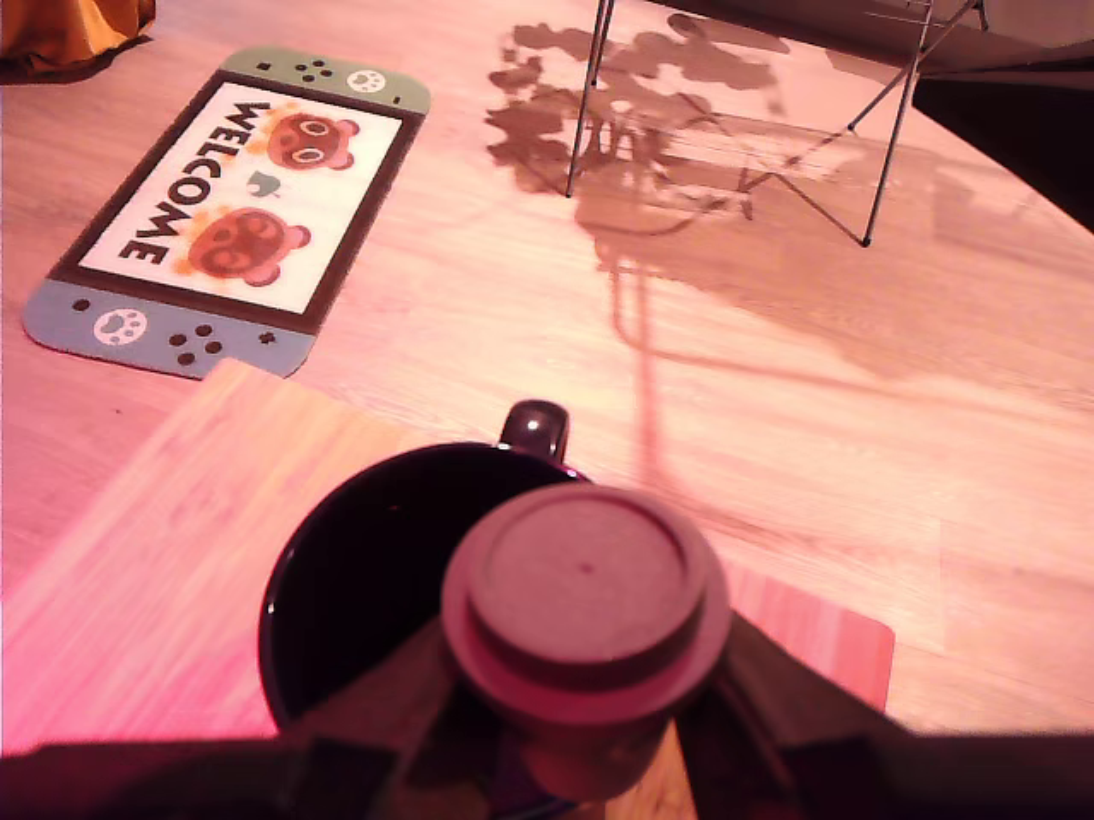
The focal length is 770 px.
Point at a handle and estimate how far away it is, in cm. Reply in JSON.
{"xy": [537, 427], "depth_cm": 19.5}
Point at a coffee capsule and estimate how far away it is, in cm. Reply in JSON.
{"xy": [583, 586], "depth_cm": 8.6}
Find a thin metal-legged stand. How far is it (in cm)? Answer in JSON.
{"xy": [891, 147], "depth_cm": 160.5}
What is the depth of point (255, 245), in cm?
136.9
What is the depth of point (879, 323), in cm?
145.4
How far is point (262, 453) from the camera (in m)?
0.282
